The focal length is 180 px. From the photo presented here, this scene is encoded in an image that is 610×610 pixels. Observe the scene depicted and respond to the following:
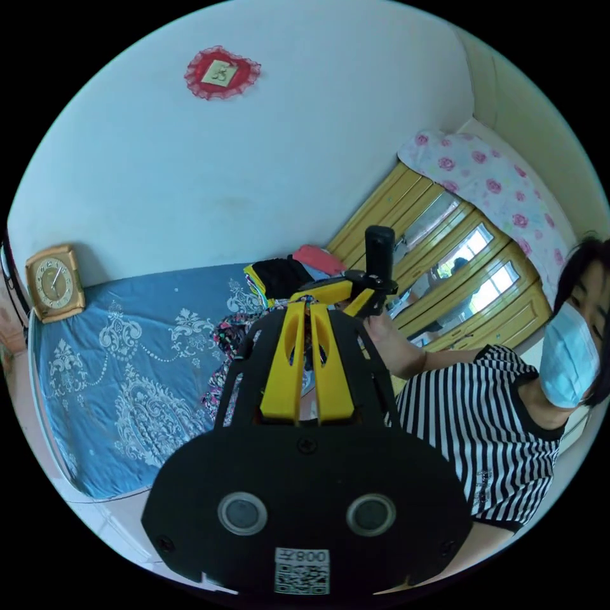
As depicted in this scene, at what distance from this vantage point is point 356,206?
1.901 m

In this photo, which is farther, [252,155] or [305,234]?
[305,234]

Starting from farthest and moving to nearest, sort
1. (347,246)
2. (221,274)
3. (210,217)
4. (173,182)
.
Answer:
1. (347,246)
2. (221,274)
3. (210,217)
4. (173,182)

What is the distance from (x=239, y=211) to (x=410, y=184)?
67.19 inches

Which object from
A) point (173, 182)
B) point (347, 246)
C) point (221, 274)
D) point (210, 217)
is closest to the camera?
point (173, 182)

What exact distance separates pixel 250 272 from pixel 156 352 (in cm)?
94.9

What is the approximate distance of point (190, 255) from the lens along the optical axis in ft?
3.771

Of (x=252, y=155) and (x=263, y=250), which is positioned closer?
(x=252, y=155)

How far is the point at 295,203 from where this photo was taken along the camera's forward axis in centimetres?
135.5

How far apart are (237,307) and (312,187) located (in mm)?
1173

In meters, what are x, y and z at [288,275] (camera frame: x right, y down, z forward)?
(-0.191, -0.317, 1.584)

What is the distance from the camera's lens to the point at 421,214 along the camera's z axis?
148.9 cm

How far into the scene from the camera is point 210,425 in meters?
0.804

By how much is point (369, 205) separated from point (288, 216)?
3.462ft

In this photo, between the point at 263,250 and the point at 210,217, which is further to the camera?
the point at 263,250

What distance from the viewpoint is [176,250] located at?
40.14 inches

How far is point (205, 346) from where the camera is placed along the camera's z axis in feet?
3.463

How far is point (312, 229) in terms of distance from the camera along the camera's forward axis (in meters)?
1.830

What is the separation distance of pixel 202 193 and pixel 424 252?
2023 mm

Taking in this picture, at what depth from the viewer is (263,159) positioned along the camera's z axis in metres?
0.846

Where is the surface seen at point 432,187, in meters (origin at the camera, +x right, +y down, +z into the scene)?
(1.244, -1.242, 1.268)

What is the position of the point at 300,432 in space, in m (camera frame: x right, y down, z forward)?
(-0.003, 0.040, 0.050)

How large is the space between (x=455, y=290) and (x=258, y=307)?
1988 mm
